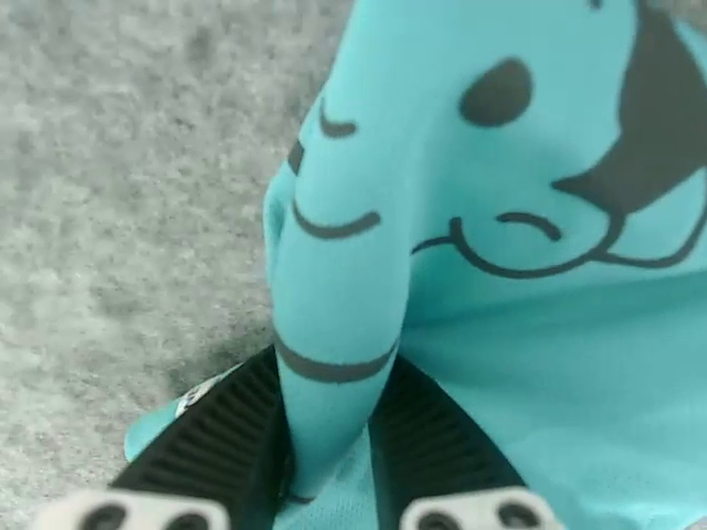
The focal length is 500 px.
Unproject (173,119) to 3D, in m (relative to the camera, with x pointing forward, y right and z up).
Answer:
(0.101, -0.038, 0.030)

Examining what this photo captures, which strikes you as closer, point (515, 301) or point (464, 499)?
point (464, 499)

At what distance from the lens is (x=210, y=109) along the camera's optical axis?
0.10 meters

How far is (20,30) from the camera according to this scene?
9.4 cm

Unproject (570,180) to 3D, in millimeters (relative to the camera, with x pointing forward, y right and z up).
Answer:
(95, 39, 16)

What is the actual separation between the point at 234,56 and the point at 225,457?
0.241 feet

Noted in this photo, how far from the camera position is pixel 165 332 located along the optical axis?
130 mm

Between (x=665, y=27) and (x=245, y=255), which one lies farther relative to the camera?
(x=245, y=255)

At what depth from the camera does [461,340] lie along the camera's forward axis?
4.71 inches

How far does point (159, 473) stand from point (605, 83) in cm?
10.0

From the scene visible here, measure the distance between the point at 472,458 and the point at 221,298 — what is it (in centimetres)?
6.9

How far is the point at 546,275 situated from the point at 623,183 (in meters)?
0.02

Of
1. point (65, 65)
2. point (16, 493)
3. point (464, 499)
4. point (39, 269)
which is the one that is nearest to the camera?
point (464, 499)

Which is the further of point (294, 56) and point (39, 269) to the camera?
point (39, 269)

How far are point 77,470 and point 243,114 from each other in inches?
5.25

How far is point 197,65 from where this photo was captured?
0.10 m

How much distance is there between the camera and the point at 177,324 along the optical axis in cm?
12.8

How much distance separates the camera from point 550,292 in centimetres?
11.0

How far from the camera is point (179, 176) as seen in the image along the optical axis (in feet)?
0.35

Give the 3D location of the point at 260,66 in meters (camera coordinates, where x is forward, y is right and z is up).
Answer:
(0.095, -0.020, 0.038)

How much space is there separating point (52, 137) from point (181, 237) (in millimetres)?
33

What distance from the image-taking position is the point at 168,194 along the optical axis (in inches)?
4.31

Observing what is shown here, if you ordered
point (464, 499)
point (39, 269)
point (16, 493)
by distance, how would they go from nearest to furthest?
point (464, 499)
point (39, 269)
point (16, 493)
